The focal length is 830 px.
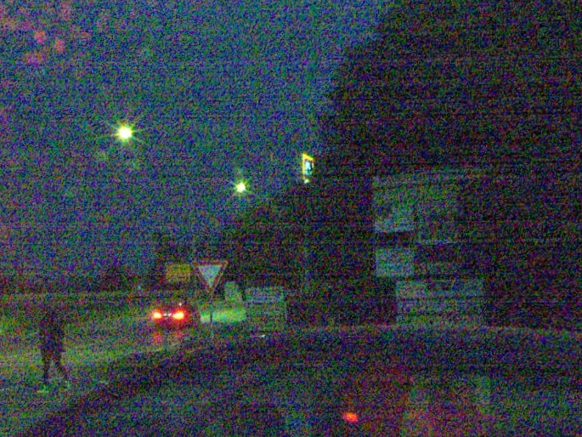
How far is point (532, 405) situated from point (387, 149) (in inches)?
1118

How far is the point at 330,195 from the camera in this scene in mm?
26572

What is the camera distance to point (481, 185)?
2215 cm

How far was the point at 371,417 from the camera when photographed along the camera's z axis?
2415 millimetres

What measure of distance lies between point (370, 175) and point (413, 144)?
3.28 m

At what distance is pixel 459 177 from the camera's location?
85.0 feet

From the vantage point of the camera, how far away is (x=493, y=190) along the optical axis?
22275mm

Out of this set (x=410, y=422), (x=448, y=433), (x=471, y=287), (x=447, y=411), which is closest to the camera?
(x=447, y=411)

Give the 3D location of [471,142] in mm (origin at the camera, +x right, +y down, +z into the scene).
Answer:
(5164, -2058, 26409)

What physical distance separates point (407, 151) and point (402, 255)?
118 inches

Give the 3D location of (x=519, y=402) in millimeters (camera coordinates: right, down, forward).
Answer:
(605, 483, 2351)

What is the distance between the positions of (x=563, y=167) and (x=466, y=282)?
13.1 ft

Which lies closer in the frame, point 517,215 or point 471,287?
point 517,215

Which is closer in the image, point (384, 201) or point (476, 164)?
point (476, 164)

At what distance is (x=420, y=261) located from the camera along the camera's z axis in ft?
91.2

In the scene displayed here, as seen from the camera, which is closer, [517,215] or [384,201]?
[517,215]

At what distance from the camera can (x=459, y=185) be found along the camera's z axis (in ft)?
85.3

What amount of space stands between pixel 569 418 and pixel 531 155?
23118mm

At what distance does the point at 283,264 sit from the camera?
55.7 m

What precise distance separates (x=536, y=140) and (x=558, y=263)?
5330mm

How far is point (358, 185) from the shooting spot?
26.7 m

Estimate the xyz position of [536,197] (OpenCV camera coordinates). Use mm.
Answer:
(5731, -395, 21516)

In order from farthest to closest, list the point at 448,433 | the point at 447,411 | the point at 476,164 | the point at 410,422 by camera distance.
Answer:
the point at 476,164 → the point at 448,433 → the point at 410,422 → the point at 447,411
